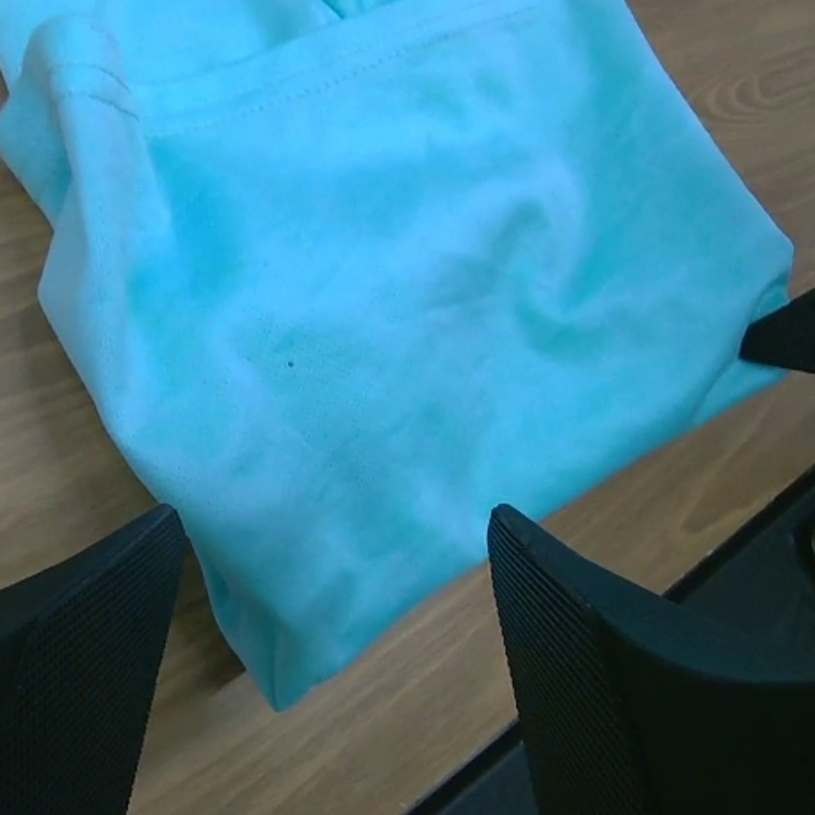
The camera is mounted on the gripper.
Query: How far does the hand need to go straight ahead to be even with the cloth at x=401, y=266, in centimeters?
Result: 9.2 centimeters more.
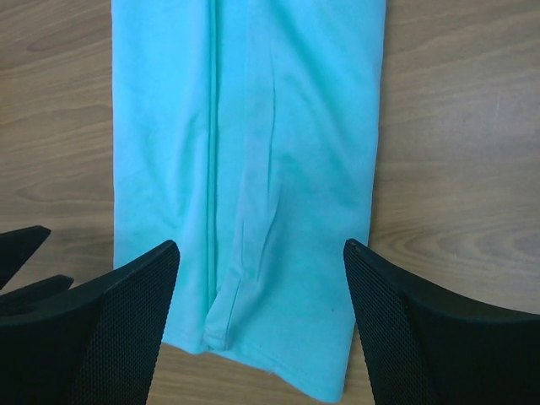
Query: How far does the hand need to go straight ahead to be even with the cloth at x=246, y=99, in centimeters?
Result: 12.7 centimeters more.
